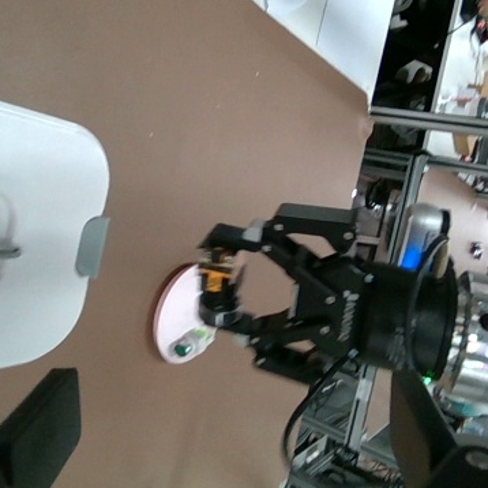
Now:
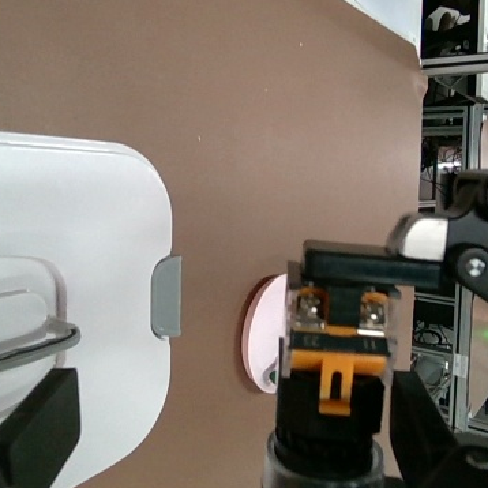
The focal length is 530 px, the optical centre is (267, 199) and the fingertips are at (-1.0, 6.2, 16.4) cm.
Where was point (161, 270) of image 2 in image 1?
[91, 225]
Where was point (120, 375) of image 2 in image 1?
[44, 292]
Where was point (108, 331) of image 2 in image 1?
[41, 258]
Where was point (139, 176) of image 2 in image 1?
[88, 152]
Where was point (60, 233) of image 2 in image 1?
[20, 180]
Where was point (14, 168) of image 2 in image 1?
out of view
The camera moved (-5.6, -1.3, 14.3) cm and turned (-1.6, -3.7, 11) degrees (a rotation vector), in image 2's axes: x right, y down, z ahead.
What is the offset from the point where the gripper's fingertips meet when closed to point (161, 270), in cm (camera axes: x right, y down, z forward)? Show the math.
Same point in image 1: (91, 225)
Lens distortion: small
Corrected for the turn = (91, 225) rotated by (1.6, 3.7, -11) degrees = (135, 239)
Disparity in y = 239 - 270 = -31 px
Pixels from centre = 239 - 199 = 40 px
Depth = (focal length × move down - pixels from centre × move ahead) / disparity = (530 × (-1.3) - 40 × 14.3) / (-31) = (-689 - 572) / (-31) = -1261 / (-31) = 40.7 cm
Right of the camera = (x - centre x) × depth / focal length = (161 - 267) × 40.7 / 530 = -8.1 cm
Down from the camera = (y - centre y) × depth / focal length = (270 - 199) × 40.7 / 530 = 5.5 cm
From the fingertips = (right, down, depth) - fingertips = (-8.1, 5.5, 40.7) - (-1.0, 6.2, 16.4) = (-7.1, -0.7, 24.3) cm
Between the fingers? no
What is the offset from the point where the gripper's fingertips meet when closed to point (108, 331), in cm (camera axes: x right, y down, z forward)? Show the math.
Same point in image 1: (41, 258)
Lens distortion: small
Corrected for the turn = (41, 258) rotated by (1.6, 3.7, -11) degrees = (94, 280)
Disparity in y = 280 - 331 = -51 px
Pixels from centre = 280 - 199 = 81 px
Depth = (focal length × move down - pixels from centre × move ahead) / disparity = (530 × (-1.3) - 81 × 14.3) / (-51) = (-689 - 1158.3) / (-51) = -1847.3 / (-51) = 36.2 cm
Right of the camera = (x - centre x) × depth / focal length = (108 - 267) × 36.2 / 530 = -10.9 cm
Down from the camera = (y - centre y) × depth / focal length = (331 - 199) × 36.2 / 530 = 9.0 cm
From the fingertips = (right, down, depth) - fingertips = (-10.9, 9.0, 36.2) - (-1.0, 6.2, 16.4) = (-9.9, 2.8, 19.8) cm
Between the fingers? no
